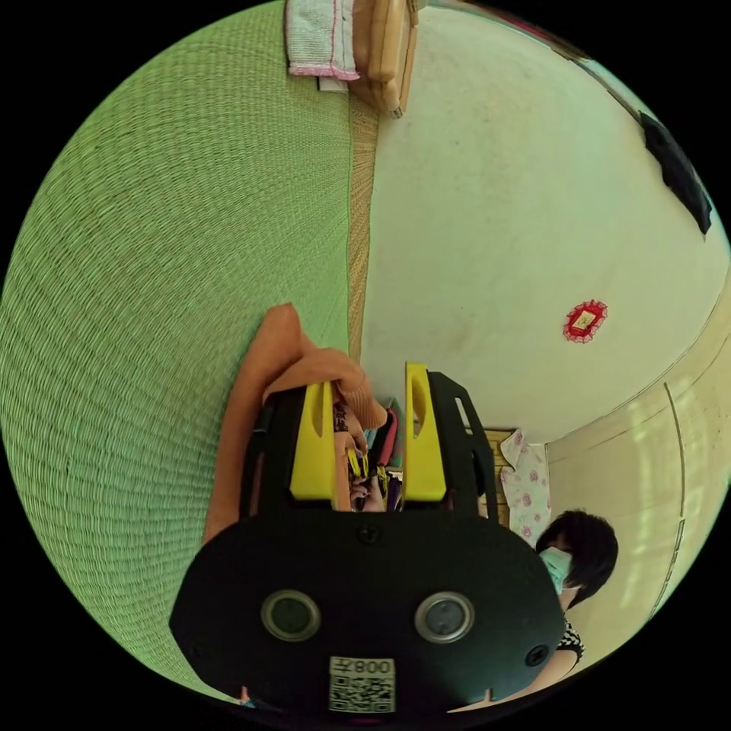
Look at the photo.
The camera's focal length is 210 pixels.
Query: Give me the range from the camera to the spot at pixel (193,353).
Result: 11.1 cm
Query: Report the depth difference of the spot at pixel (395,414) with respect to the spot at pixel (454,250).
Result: 98.5 cm
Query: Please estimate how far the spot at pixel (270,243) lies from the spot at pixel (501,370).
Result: 154.3 cm
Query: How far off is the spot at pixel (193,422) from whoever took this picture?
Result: 11.7 cm
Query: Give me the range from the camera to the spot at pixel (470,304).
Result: 94.0 cm
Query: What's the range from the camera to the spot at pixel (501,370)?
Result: 132.4 cm
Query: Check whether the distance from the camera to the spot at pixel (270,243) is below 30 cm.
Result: yes
